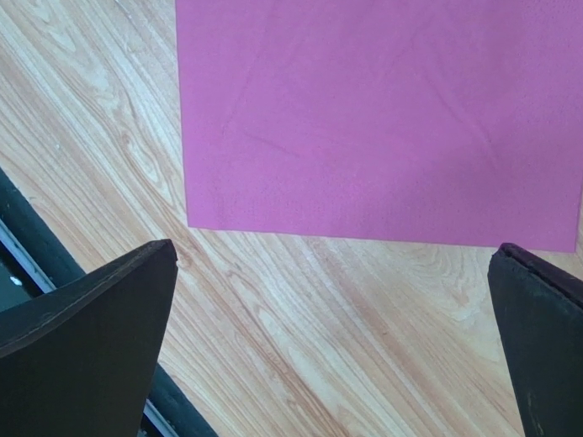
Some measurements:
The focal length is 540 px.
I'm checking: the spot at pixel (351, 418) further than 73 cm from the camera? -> Nope.
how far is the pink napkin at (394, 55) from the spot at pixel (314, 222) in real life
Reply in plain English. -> I'd say 9.4 cm.
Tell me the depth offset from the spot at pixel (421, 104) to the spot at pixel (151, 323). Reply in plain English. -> Something like -12.0 cm.
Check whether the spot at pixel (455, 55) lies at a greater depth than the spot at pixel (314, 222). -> Nope.
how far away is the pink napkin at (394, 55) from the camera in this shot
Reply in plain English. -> 25.3 cm, roughly.
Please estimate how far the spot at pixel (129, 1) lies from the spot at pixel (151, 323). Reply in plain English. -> approx 20.0 cm
